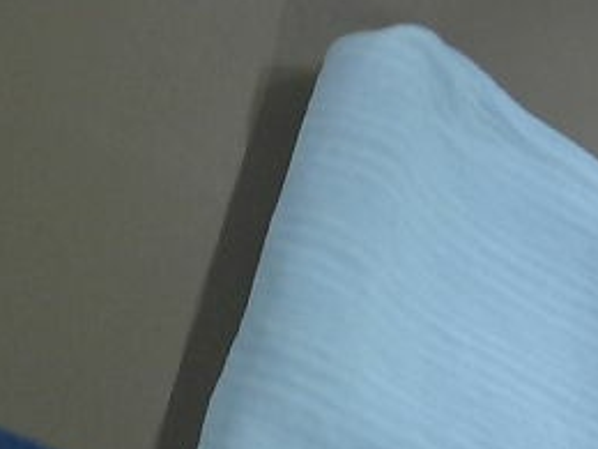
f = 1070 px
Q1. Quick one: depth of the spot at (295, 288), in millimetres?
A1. 323 millimetres

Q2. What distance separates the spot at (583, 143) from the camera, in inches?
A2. 15.9 inches

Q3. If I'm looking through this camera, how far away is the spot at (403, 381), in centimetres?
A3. 34.1 centimetres

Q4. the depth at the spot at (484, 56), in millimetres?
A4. 381 millimetres

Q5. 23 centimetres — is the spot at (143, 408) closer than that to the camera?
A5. no

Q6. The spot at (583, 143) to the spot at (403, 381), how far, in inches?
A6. 4.9 inches

